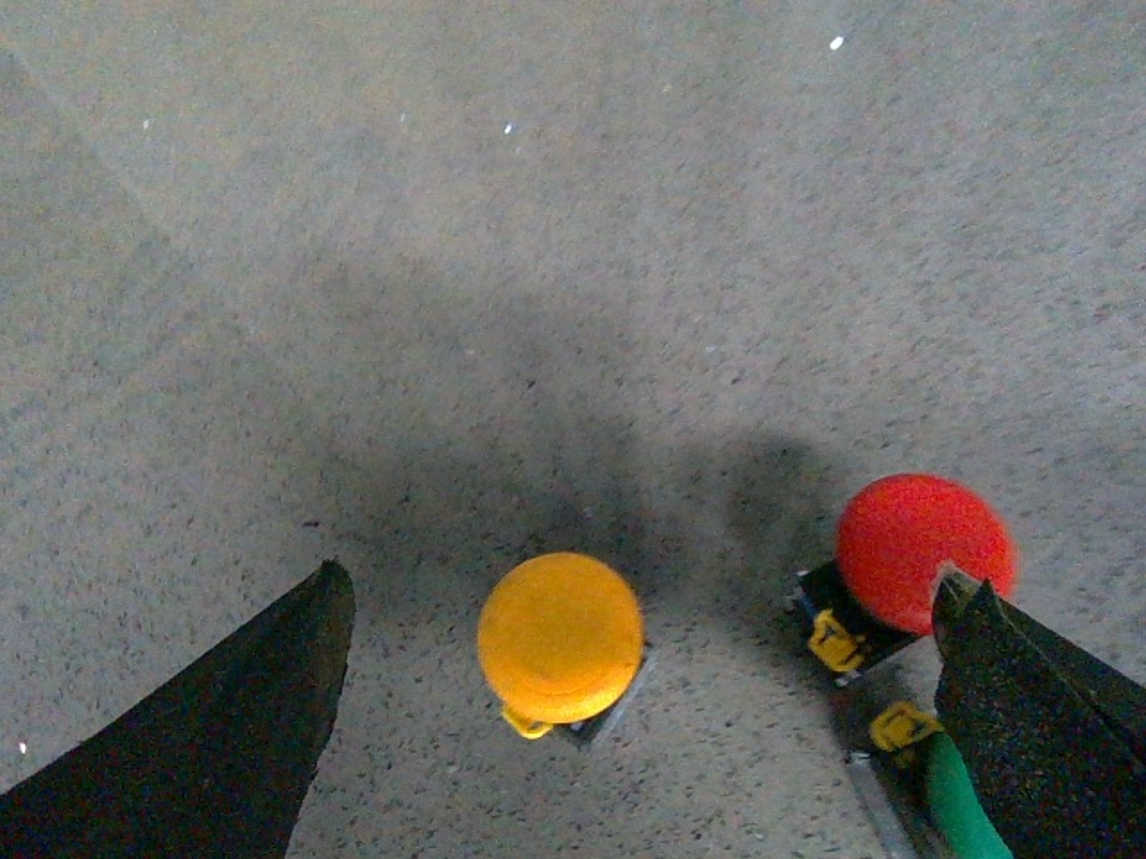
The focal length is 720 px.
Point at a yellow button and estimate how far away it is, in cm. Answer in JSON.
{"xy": [559, 637], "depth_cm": 15.2}
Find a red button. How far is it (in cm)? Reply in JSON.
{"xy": [923, 553], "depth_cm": 16.5}
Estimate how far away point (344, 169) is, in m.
0.373
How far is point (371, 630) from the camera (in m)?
0.237
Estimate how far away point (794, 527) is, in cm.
23.9
